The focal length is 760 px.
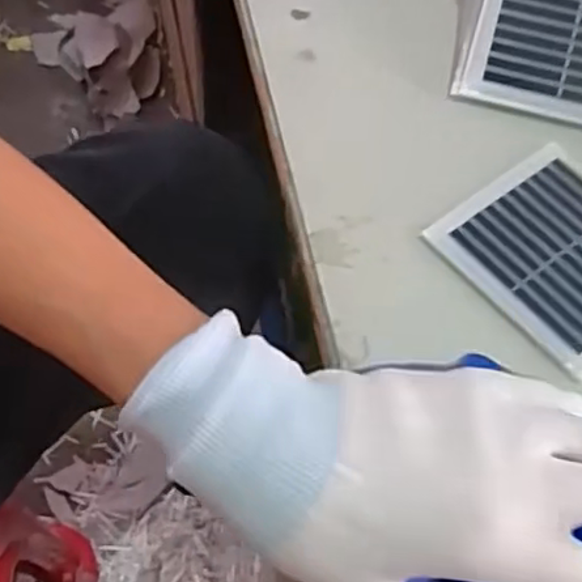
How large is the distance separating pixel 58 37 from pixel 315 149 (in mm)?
1265

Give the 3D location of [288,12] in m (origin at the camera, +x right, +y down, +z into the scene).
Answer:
(-0.003, -0.153, 0.433)

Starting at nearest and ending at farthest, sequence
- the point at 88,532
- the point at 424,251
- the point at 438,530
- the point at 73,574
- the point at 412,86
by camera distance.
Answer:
the point at 438,530 < the point at 424,251 < the point at 412,86 < the point at 73,574 < the point at 88,532

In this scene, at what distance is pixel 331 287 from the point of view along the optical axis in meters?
0.348

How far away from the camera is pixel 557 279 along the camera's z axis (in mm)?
360

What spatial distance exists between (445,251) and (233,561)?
73.3cm

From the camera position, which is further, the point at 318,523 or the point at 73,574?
the point at 73,574

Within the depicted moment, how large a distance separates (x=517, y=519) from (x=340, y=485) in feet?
0.174

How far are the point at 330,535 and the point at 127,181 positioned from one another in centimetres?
22.2

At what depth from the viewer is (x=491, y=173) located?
0.388 meters

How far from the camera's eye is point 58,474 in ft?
3.440

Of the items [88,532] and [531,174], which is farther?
[88,532]

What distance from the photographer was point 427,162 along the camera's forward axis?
393mm

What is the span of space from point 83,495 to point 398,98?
811 mm

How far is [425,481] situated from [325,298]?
0.416 feet

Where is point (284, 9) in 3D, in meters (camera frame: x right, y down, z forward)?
(-0.005, -0.155, 0.434)

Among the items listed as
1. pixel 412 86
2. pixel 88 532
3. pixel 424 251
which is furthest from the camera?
pixel 88 532

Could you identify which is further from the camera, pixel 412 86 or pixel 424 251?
pixel 412 86

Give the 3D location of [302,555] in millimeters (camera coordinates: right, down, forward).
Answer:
(4, 82, 233)

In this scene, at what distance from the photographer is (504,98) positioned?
41.5 cm

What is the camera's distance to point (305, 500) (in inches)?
8.97

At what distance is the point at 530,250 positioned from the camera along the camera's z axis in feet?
1.201

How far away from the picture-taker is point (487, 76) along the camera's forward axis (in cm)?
41.6
